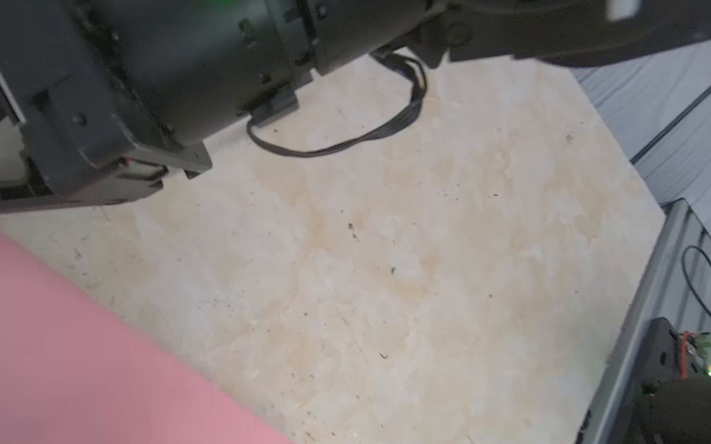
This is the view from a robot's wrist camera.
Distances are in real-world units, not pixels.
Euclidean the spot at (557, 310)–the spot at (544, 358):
1.8 in.
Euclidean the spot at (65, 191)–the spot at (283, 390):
5.2 in.
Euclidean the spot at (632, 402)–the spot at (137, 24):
15.3 in.
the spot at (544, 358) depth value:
12.6 in.
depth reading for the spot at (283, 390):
7.9 in.
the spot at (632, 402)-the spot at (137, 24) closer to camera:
The spot at (137, 24).
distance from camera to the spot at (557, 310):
13.8 in.
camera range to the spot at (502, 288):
12.7 in.
